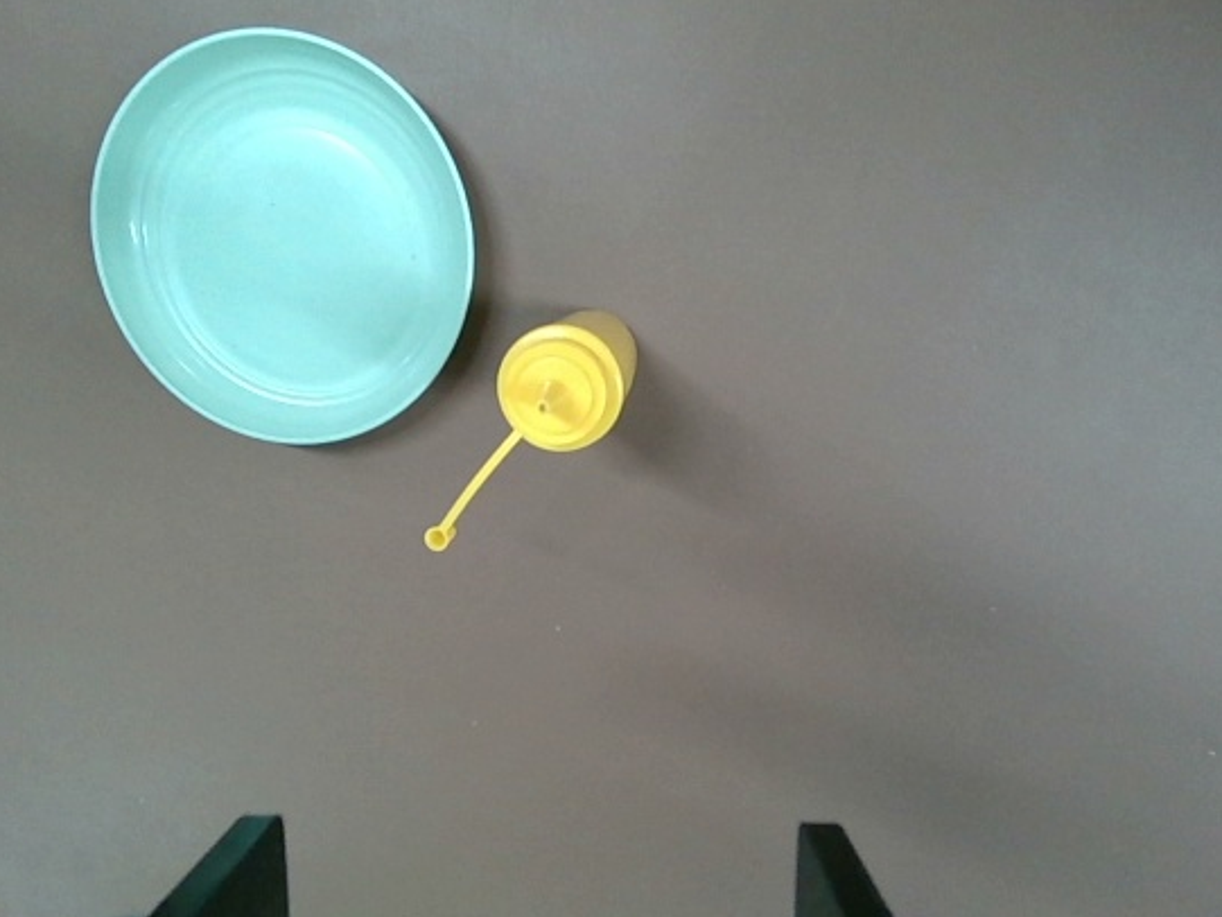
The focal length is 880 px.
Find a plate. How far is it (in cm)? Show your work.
Location: (281, 213)
Edge pixels: (282, 30), (282, 441)
Span in the image = 441 - 30 = 411 px
True span ≈ 19.8 cm
Depth = focal length * true span / span in the image = 880 * 19.8 / 411 = 42.4 cm
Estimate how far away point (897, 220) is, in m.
0.425
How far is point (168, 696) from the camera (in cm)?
54.7
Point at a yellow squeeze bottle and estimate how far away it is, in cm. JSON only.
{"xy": [563, 382], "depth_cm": 32.2}
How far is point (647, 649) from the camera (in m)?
0.505
